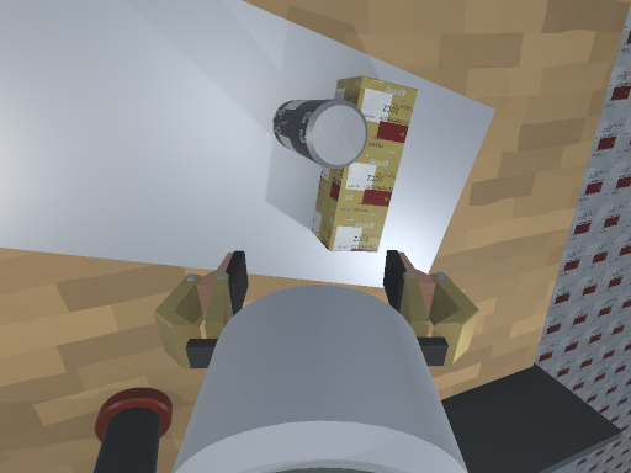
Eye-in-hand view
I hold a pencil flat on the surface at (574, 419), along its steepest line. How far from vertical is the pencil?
Around 0°.
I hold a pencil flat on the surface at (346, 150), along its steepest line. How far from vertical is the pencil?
Around 90°.
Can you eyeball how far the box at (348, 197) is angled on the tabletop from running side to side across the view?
Around 80°.
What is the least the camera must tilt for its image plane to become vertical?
Around 61°.
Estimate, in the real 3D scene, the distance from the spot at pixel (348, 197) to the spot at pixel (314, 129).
Around 11.9 cm.
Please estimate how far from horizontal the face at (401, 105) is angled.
Around 0°.
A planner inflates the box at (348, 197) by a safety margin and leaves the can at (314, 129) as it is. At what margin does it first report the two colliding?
Around 1.5 cm.
